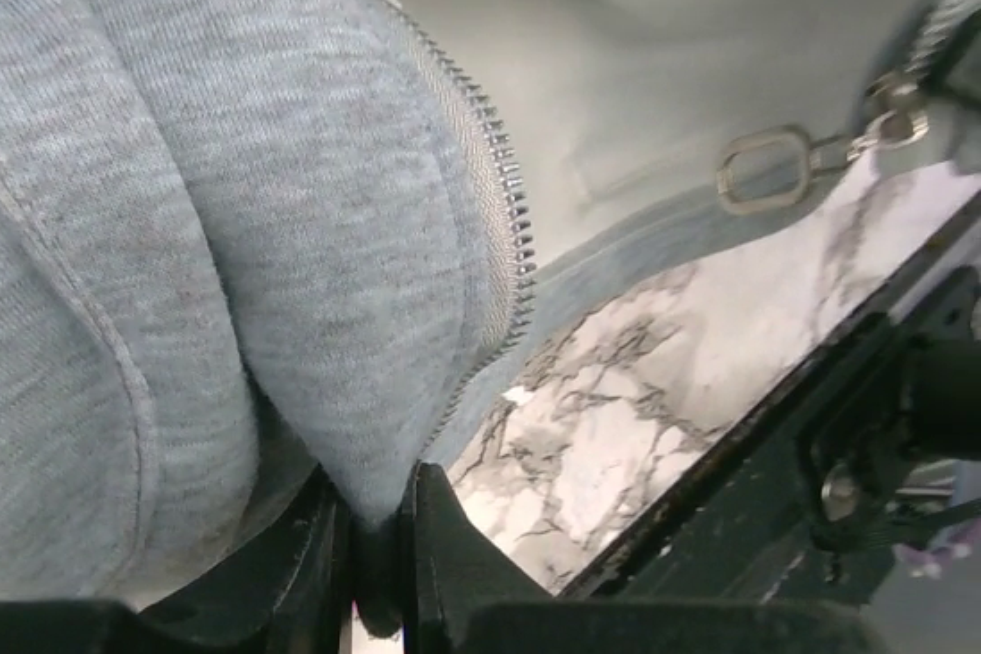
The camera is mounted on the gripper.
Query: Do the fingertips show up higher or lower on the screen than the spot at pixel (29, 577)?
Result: Higher.
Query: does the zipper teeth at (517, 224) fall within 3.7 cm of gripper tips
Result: No.
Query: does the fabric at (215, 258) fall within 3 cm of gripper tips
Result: No.
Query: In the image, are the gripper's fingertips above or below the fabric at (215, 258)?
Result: Below.
